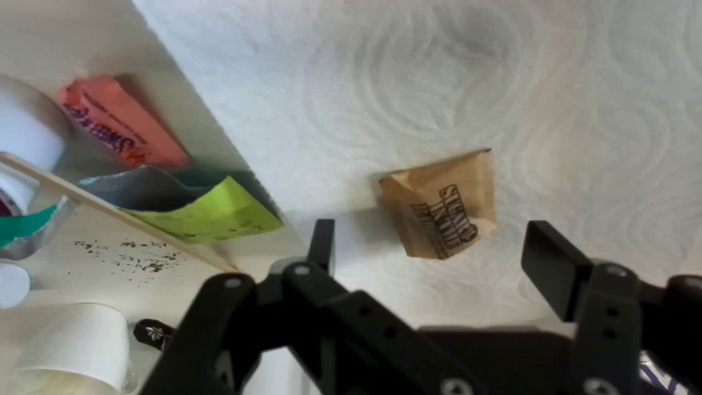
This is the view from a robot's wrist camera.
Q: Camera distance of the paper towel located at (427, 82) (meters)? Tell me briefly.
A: Measured from the camera, the paper towel located at (427, 82) is 0.137 meters away.
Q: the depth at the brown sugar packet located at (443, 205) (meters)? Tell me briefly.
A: The brown sugar packet located at (443, 205) lies at roughly 0.163 meters from the camera.
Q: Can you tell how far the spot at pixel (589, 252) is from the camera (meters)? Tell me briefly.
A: In this image, the depth of the spot at pixel (589, 252) is roughly 0.202 meters.
